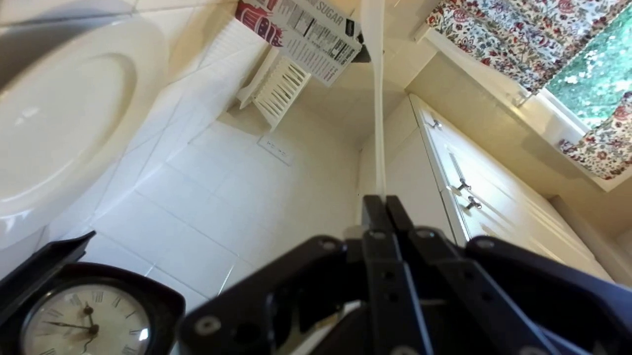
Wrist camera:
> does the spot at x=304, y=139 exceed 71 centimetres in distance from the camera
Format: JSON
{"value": true}
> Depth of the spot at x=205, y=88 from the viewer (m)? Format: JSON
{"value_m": 0.656}
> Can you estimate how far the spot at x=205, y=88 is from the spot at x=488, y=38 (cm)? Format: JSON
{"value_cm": 94.2}
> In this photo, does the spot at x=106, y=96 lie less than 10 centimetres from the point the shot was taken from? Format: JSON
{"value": false}
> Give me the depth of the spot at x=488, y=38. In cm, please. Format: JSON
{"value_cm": 115.5}
